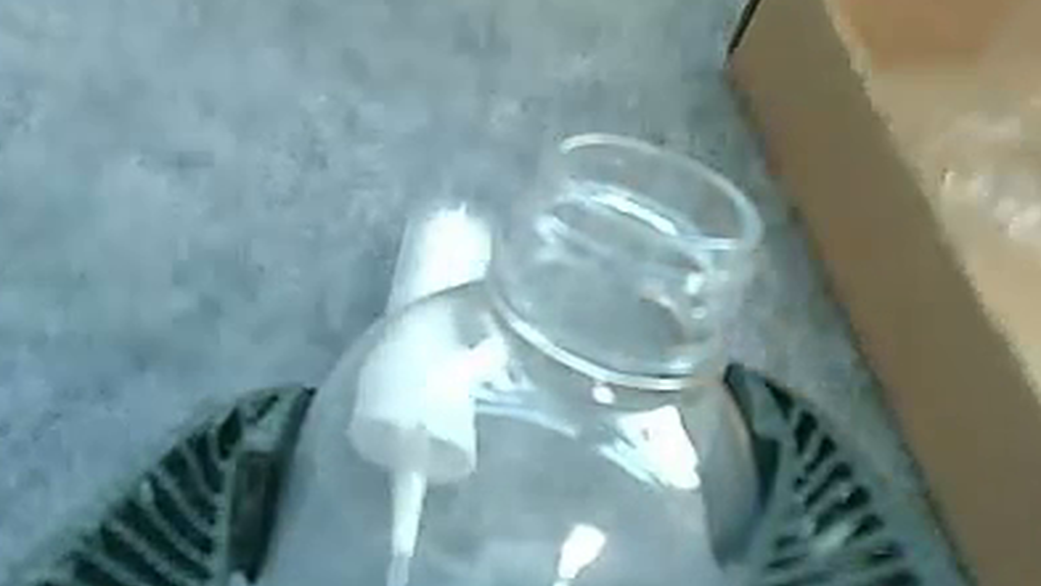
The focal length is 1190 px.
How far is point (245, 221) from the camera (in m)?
0.216
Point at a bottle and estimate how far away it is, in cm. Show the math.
Location: (517, 507)
Edges: (299, 440), (737, 543)
Apparent size = sqrt((737 - 299)**2 + (543 - 440)**2) = 450 px
Real size ~ 4.0 cm
Distance from the camera = focal length * real size / apparent size = 1190 * 4.0 / 450 = 10.6 cm
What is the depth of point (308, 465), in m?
0.108
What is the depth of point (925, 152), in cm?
25.0
